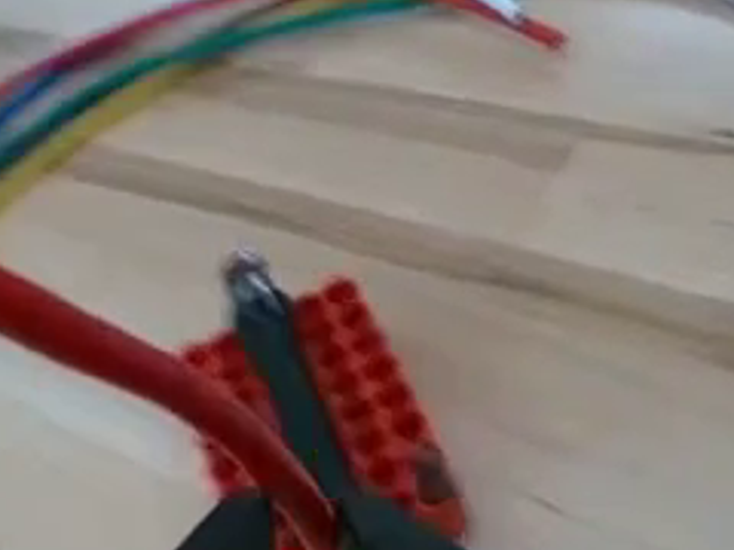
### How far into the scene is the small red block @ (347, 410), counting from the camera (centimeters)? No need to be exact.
About 21 centimeters.

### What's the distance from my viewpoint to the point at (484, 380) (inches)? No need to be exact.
About 9 inches.

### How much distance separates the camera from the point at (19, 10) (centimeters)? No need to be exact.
About 38 centimeters.

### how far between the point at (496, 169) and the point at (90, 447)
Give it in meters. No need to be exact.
About 0.12 meters.

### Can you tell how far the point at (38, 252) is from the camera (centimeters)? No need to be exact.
About 28 centimeters.

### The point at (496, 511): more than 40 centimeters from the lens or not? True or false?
False.

